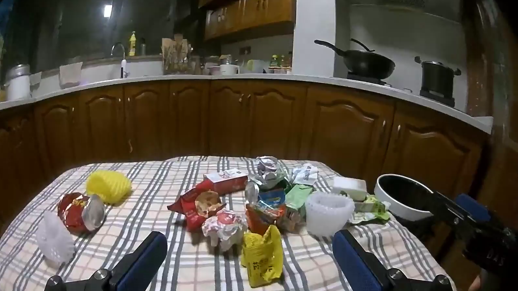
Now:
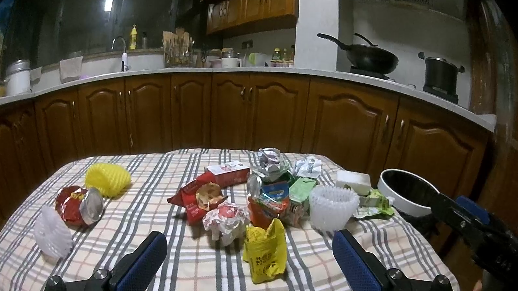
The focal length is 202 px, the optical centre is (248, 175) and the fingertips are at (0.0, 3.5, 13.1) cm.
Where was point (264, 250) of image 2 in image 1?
[261, 255]
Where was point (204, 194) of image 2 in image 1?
[203, 202]
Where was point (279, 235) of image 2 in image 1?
[275, 240]
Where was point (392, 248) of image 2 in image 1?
[387, 252]
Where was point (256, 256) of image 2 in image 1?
[253, 260]
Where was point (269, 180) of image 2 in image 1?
[266, 187]
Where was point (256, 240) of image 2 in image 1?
[253, 245]
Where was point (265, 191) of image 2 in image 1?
[262, 198]
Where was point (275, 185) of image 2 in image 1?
[272, 192]
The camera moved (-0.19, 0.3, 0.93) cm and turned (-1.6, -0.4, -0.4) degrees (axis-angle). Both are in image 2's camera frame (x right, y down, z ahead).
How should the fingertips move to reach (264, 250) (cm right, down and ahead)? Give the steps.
Same point in image 1: (261, 255)
Lens distortion: small
Corrected for the turn = (261, 255) rotated by (1.6, 0.4, 0.4) degrees = (262, 249)
Shift in x = 262 - 264 = -2 px, too small to triangulate
Depth ≈ 20.1 cm
Right of the camera ≈ 1.7 cm
Down from the camera ≈ 8.0 cm
From the fingertips = (right, down, depth) - fingertips = (1.7, 8.0, 20.1) - (0.0, 3.5, 13.1) = (1.7, 4.5, 7.0) cm
If I closed now, would that point be between the fingertips? no
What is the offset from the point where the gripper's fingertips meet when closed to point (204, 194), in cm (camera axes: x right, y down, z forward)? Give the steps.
Same point in image 1: (203, 202)
Lens distortion: small
Corrected for the turn = (203, 202) rotated by (1.6, 0.4, 0.4) degrees = (204, 196)
Shift in y = 196 - 194 = 2 px, too small to triangulate
Depth ≈ 30.0 cm
Right of the camera ≈ -6.7 cm
Down from the camera ≈ 3.0 cm
From the fingertips = (right, down, depth) - fingertips = (-6.7, 3.0, 30.0) - (0.0, 3.5, 13.1) = (-6.7, -0.5, 16.9) cm
If I closed now, would that point be between the fingertips? no
